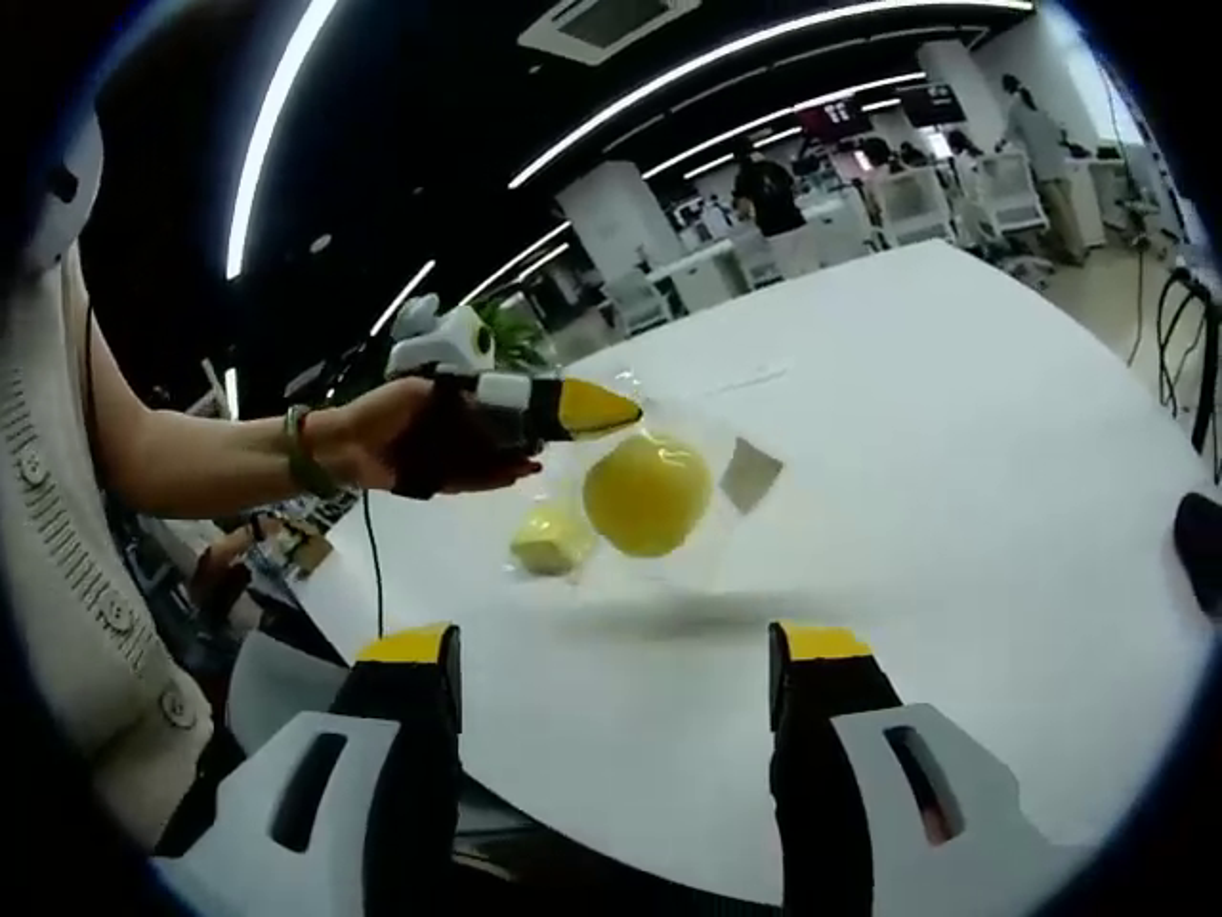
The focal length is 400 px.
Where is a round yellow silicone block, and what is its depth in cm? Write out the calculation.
Pixel: (646, 491)
Endpoints: (609, 542), (683, 444)
Size in the image = √((683 - 609)² + (542 - 444)²) = 123 px
Physical size ≈ 7.8 cm
Depth = focal length × physical size / size in the image = 400 × 7.8 / 123 = 25.4 cm
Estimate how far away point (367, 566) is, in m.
0.787
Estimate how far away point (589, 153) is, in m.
4.182
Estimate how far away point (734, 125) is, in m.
3.822
